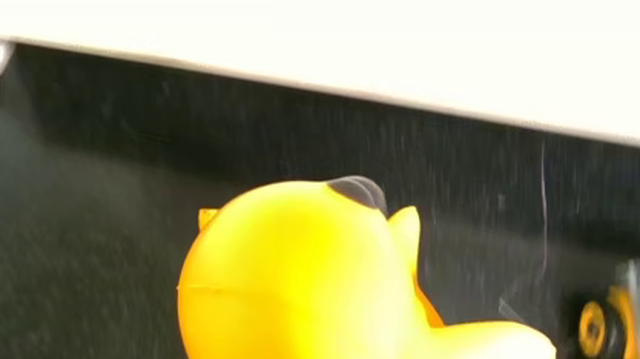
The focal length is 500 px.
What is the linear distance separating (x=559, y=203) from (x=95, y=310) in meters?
0.278

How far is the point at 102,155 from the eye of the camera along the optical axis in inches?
12.50

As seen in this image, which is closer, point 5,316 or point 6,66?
point 5,316

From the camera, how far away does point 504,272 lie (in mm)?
287

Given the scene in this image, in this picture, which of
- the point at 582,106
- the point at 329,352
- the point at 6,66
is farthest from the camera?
the point at 6,66

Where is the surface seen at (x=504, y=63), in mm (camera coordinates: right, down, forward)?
(77, -49, 226)

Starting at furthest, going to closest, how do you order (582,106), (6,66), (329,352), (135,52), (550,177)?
(6,66), (550,177), (135,52), (582,106), (329,352)

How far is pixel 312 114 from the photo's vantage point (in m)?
0.329

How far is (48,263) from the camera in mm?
287

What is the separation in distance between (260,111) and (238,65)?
9.7cm

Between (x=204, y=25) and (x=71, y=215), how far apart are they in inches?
6.05

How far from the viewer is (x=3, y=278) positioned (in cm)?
28.3

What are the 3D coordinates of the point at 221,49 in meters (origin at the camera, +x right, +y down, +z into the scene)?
(-0.047, -0.061, 0.234)

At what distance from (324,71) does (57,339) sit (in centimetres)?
21.3

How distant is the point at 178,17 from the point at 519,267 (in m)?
0.226

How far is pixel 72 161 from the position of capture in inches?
12.44

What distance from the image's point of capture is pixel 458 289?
28.3cm

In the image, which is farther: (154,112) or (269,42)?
(154,112)

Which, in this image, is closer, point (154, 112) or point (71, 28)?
point (71, 28)

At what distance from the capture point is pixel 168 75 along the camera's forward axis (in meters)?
0.343

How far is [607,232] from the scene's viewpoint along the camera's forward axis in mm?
297

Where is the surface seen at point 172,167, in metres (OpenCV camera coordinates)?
(-0.095, -0.007, 0.314)
